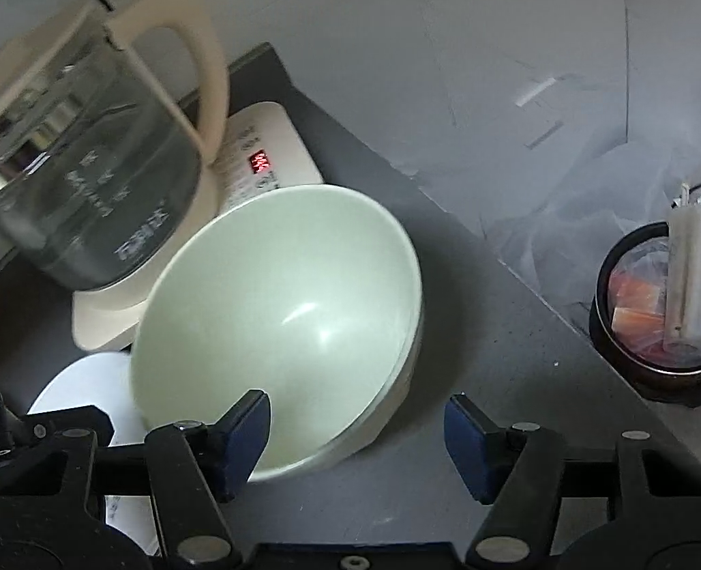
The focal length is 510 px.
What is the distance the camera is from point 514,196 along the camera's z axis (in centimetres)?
78.0

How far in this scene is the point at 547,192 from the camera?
2.654ft

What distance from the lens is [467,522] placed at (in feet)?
0.657

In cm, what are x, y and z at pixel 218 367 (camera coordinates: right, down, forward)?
(-7.3, 4.5, 26.7)

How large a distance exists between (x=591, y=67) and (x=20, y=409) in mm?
878

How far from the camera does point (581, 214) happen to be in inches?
29.35

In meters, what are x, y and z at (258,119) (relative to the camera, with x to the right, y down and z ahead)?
(-0.077, -0.137, 0.398)

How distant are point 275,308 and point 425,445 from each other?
116 millimetres

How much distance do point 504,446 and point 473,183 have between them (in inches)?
26.17

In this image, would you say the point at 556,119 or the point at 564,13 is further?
the point at 556,119

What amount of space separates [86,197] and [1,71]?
10.3 cm

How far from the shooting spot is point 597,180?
76.3cm

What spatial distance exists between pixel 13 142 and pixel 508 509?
0.947 ft

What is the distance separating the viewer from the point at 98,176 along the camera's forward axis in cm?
26.6

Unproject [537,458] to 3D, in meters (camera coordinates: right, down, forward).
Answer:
(0.033, 0.030, 0.080)

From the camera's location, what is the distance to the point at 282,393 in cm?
26.9

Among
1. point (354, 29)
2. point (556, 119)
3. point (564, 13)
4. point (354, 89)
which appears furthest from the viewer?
point (556, 119)

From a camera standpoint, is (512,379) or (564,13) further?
(564,13)

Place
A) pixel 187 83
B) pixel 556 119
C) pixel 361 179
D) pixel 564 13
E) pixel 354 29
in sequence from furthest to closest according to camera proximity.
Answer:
pixel 556 119
pixel 564 13
pixel 354 29
pixel 187 83
pixel 361 179

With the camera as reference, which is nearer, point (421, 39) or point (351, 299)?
point (351, 299)

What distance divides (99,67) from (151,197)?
8.9cm

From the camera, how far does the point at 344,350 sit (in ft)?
0.875

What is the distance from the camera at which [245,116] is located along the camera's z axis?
0.411 metres
